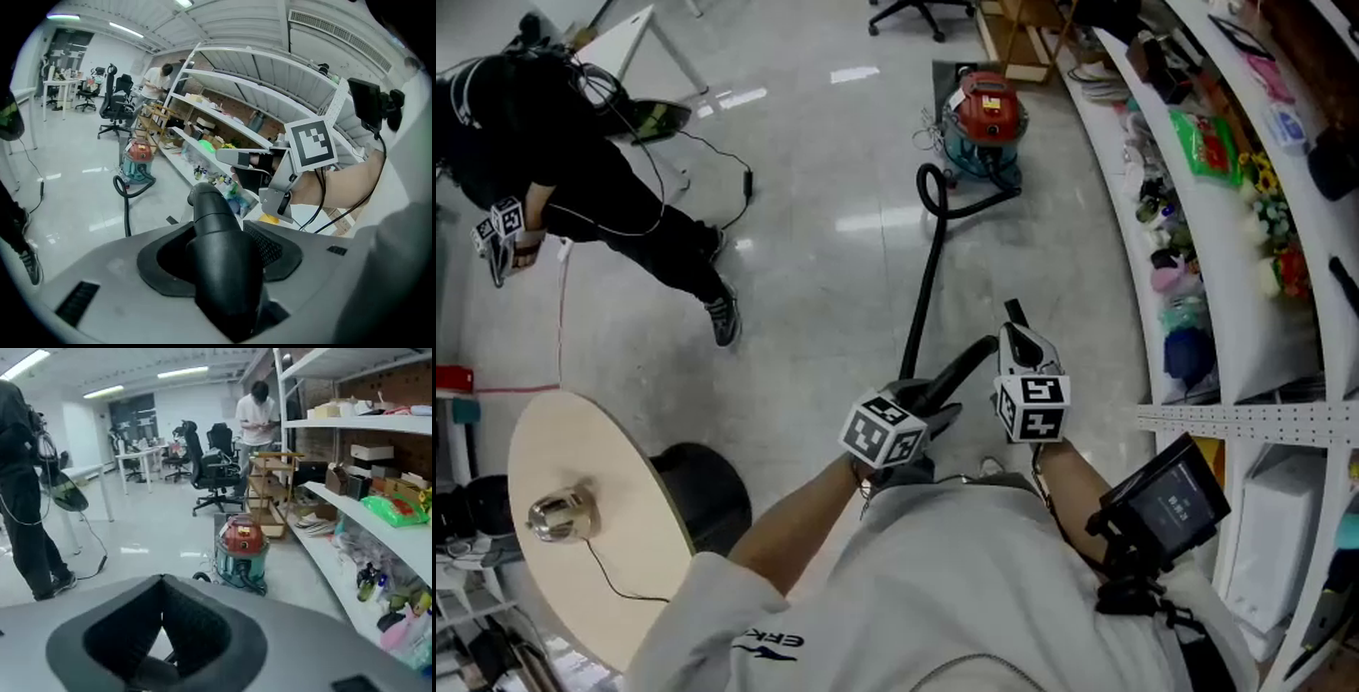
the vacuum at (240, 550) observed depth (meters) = 1.03
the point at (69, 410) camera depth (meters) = 3.12
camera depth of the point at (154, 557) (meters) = 1.50
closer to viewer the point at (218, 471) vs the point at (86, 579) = point at (86, 579)
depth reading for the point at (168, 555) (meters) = 1.55
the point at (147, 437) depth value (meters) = 4.10
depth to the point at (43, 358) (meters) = 1.44
